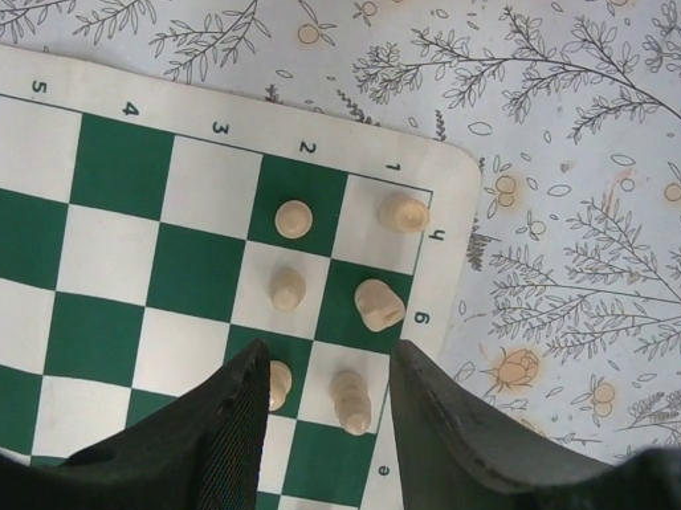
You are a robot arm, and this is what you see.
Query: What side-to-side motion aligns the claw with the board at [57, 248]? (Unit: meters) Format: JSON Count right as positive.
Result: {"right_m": -0.115}
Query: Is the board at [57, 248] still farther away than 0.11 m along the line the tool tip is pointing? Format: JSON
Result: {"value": false}
